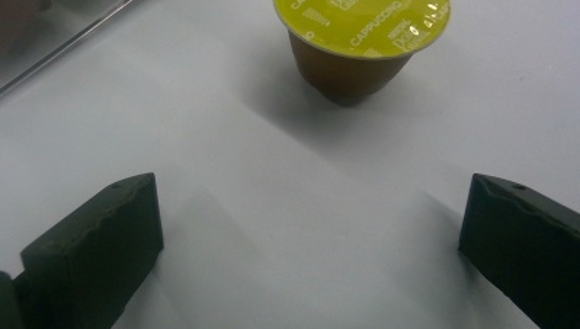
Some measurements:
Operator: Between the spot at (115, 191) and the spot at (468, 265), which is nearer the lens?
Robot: The spot at (115, 191)
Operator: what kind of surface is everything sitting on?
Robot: a plain white surface
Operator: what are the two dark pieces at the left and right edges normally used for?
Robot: gripping and picking things up
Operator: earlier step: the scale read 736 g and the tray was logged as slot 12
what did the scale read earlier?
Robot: 736 g
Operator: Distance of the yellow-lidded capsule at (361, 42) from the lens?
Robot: Around 0.087 m
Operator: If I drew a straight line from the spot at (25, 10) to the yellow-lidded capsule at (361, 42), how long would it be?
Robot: Around 0.123 m
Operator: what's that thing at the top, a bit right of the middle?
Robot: it's a cappuccino capsule with a yellow-green lid.
